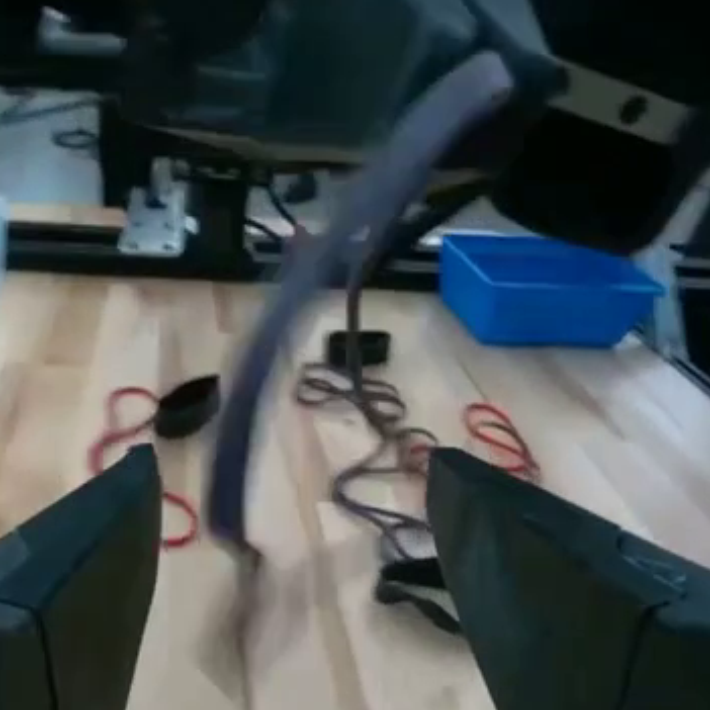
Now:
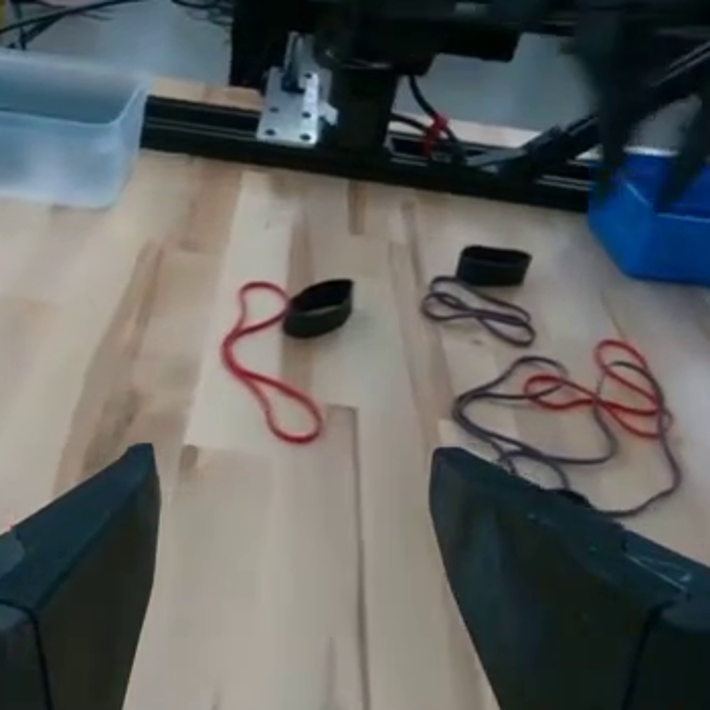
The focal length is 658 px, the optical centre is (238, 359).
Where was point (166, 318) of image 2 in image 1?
[30, 434]
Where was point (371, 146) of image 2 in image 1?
[231, 249]
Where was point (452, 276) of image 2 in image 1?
[320, 361]
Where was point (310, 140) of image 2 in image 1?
[173, 249]
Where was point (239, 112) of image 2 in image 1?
[100, 229]
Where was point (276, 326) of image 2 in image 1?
[147, 430]
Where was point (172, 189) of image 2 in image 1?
[37, 306]
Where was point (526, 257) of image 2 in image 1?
[387, 336]
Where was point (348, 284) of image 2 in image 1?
[216, 379]
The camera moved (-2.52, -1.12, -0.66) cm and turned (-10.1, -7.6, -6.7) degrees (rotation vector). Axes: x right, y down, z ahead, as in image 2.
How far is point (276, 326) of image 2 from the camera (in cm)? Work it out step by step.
Same point in image 1: (147, 430)
Lens distortion: small
Without the rotation = (147, 430) rotated by (10.1, 7.6, 6.7) degrees = (234, 308)
Shift in x = 234 − 276 = -42 px
Pixels from centre = 234 − 238 = -4 px
Depth = (focal length × move right − pixels from centre × move ahead) / shift = (658 × (-2.52) − (-4) × (-0.66)) / (-42) = (-1658.16 − 2.64) / (-42) = -1660.8 / (-42) = 39.5 cm
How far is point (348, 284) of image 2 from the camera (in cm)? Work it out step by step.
Same point in image 1: (216, 379)
Lens distortion: small
Without the rotation = (216, 379) rotated by (10.1, 7.6, 6.7) degrees = (308, 265)
Shift in x = 308 − 348 = -40 px
Pixels from centre = 308 − 238 = 70 px
Depth = (focal length × move right − pixels from centre × move ahead) / shift = (658 × (-2.52) − 70 × (-0.66)) / (-40) = (-1658.16 − (-46.2)) / (-40) = -1611.96 / (-40) = 40.3 cm
